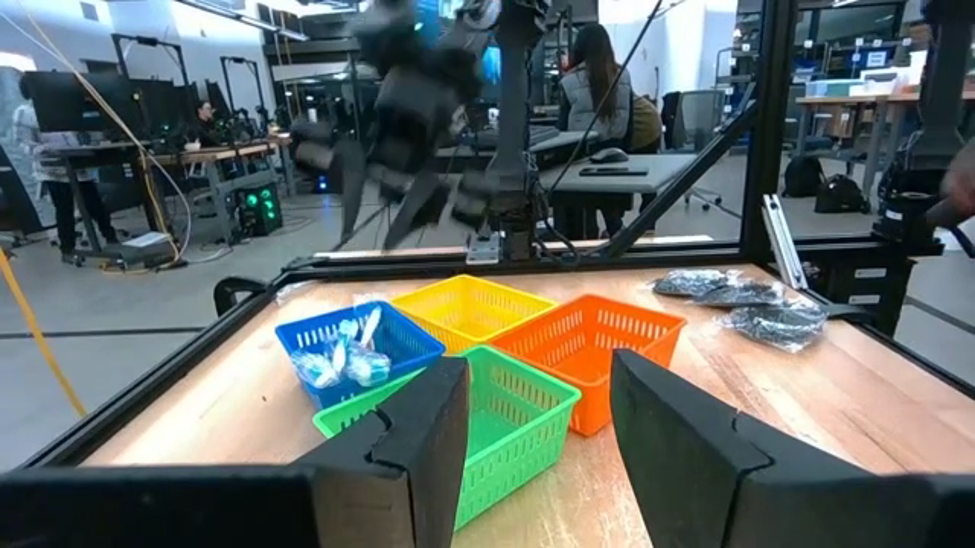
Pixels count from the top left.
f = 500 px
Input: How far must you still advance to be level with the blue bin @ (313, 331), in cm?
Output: Around 34.9 centimeters
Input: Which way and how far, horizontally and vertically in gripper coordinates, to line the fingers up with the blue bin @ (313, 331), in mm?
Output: Left: 191 millimeters; down: 162 millimeters
